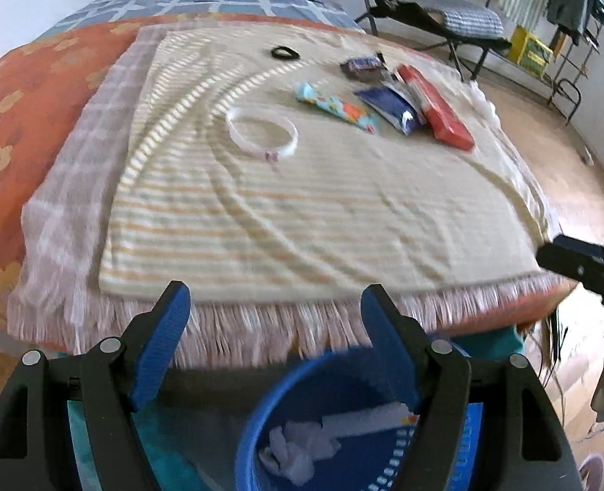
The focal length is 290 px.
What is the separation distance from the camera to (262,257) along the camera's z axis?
0.635 ft

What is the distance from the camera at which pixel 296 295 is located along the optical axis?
185mm

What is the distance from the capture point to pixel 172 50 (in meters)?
0.306

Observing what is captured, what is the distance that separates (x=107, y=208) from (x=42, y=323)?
10.1 cm

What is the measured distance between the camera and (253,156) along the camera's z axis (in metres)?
0.235

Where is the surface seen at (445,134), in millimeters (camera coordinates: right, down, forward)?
(169, -121, 293)

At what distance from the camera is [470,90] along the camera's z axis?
46.3 centimetres

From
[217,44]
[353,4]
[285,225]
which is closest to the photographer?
[285,225]

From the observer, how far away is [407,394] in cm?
7.1

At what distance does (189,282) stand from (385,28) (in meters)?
1.987

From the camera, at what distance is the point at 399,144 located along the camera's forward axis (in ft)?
0.949

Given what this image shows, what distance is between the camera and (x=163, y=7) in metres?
0.527

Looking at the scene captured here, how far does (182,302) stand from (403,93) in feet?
1.109

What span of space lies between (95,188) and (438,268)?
0.923ft

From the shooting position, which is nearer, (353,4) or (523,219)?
(523,219)

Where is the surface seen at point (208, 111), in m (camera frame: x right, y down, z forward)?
(-0.089, -0.127, 0.250)

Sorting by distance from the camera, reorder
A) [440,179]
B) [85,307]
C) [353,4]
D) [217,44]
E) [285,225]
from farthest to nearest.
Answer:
1. [353,4]
2. [217,44]
3. [440,179]
4. [285,225]
5. [85,307]

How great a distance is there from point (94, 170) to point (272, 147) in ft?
0.519

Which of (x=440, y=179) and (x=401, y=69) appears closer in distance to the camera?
(x=440, y=179)

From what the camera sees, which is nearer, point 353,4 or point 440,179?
point 440,179

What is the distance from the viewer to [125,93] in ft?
0.831

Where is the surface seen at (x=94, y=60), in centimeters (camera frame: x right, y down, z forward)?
(-32.2, -28.2, 30.4)

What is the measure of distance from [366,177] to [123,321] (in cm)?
22.0
